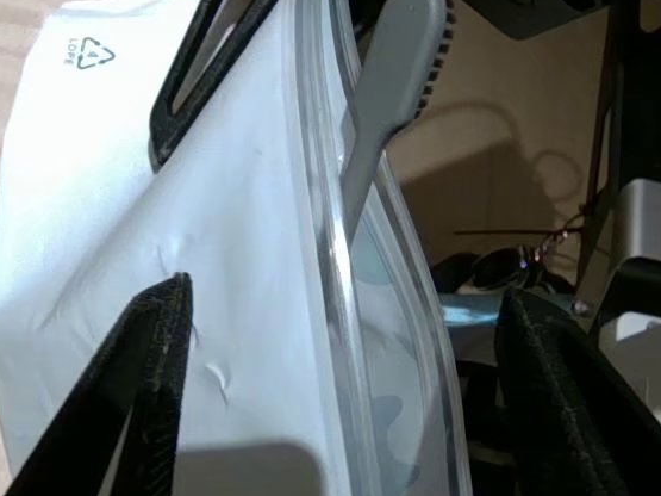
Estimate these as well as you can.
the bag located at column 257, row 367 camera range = 13.4cm
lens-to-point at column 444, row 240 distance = 114.4cm
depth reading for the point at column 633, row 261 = 46.4cm
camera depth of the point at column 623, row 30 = 53.5cm
